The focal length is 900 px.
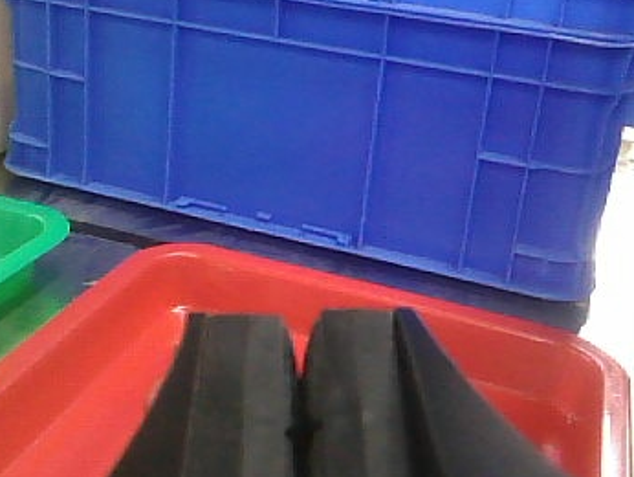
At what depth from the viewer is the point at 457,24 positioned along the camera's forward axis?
501 mm

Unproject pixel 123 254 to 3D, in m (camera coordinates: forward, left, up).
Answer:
(0.561, 0.119, -0.009)

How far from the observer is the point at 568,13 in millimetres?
483

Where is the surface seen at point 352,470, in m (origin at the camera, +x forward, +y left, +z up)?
(0.087, -0.003, -0.021)

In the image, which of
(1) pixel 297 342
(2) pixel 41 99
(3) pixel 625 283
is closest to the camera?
(1) pixel 297 342

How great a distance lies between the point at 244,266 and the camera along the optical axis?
49.3 centimetres

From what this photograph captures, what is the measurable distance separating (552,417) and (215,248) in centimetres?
19.5

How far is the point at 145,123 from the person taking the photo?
59.4 centimetres

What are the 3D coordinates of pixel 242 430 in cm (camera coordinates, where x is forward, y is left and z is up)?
(9.0, 0.7, -1.8)

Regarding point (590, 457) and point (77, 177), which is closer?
point (590, 457)

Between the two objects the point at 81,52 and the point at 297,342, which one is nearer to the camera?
the point at 297,342

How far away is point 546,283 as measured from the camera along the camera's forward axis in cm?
53.9

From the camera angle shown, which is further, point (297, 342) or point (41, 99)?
point (41, 99)

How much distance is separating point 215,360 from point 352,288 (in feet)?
1.229

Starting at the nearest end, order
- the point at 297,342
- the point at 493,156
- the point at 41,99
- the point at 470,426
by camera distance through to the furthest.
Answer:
1. the point at 470,426
2. the point at 297,342
3. the point at 493,156
4. the point at 41,99

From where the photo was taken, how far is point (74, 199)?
62.5 cm

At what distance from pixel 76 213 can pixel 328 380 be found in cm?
53.3

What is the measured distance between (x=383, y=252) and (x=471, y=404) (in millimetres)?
476

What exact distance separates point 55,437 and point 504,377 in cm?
21.2

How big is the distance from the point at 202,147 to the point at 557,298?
0.240 m

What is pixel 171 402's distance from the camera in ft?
0.314

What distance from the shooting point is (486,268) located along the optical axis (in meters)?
0.552

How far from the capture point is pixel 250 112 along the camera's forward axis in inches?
22.36
